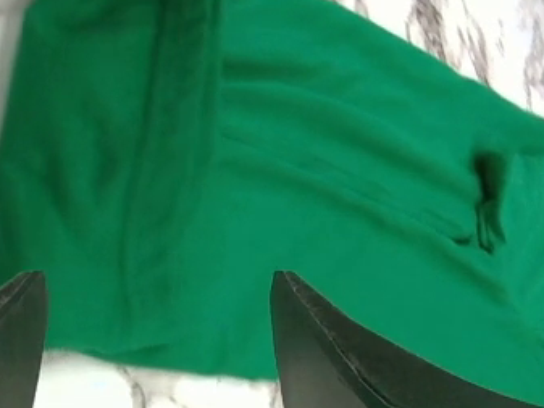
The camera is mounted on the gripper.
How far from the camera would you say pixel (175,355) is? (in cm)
26.0

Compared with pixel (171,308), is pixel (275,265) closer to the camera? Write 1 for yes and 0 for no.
0

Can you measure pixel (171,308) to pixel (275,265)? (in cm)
6.9

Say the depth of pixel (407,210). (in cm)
36.9

